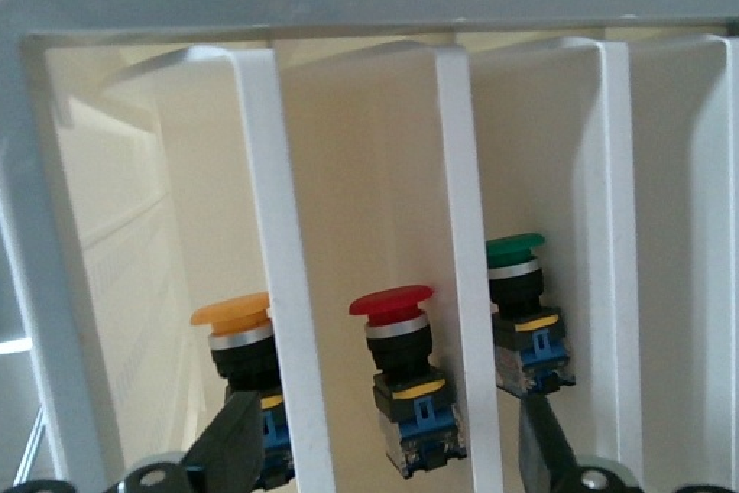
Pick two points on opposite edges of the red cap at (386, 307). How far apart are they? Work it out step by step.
Physical span ≈ 3.3 cm
Opposite edges: (352, 315), (427, 298)
Span in pixels = √((427 - 352)² + (315 - 298)²) = 77 px
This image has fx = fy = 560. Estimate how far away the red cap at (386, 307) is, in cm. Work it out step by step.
Depth = focal length · physical span / span in pixels = 560 · 3.3 / 77 = 24.0 cm
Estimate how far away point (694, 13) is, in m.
0.219
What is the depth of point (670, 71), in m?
0.250
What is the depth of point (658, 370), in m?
0.297
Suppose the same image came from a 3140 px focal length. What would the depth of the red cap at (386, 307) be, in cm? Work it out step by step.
Depth = focal length · physical span / span in pixels = 3140 · 3.3 / 77 = 134.6 cm
